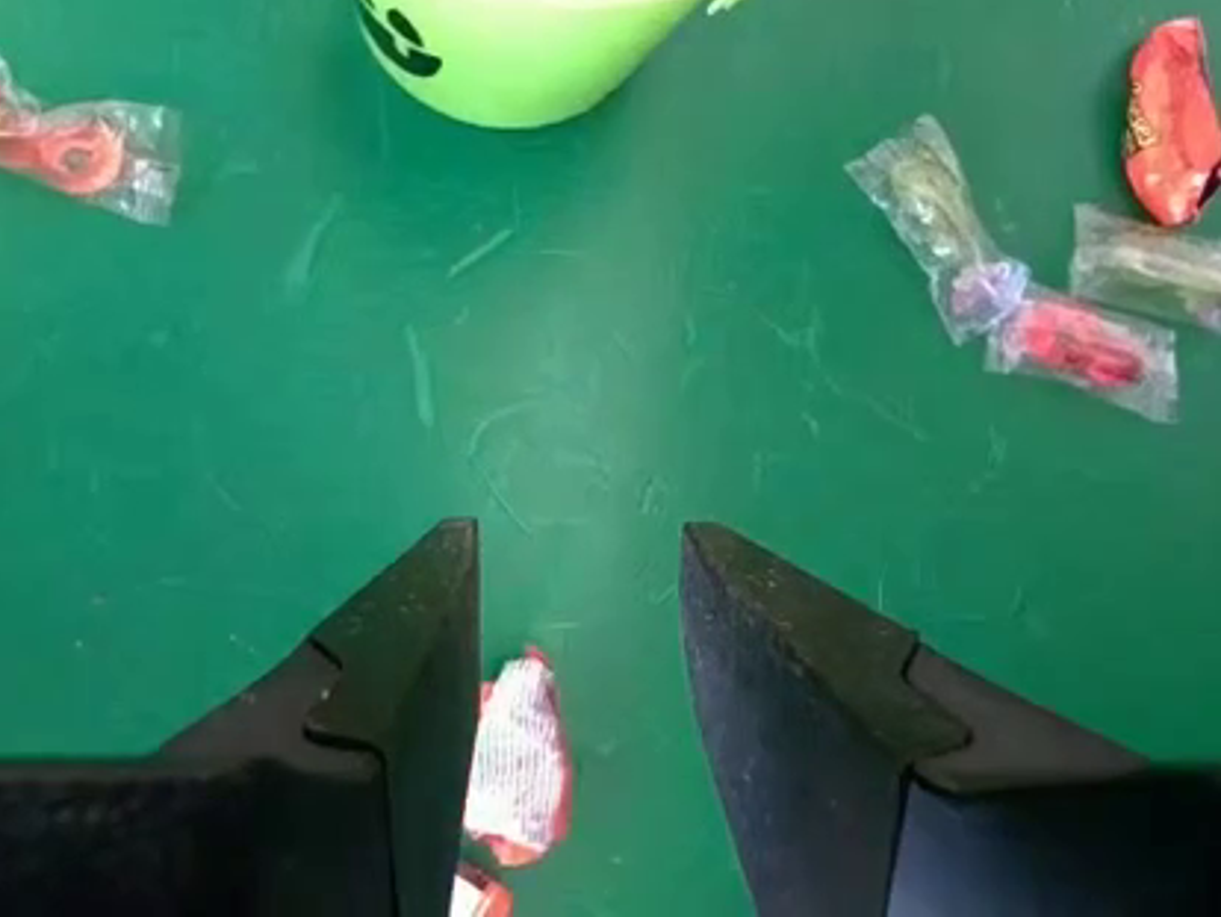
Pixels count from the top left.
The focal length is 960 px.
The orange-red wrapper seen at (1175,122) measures 0.033 meters across.
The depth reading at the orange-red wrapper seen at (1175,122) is 0.359 meters.
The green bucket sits 0.259 meters from the camera.
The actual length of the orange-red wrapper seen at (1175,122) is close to 0.080 meters.
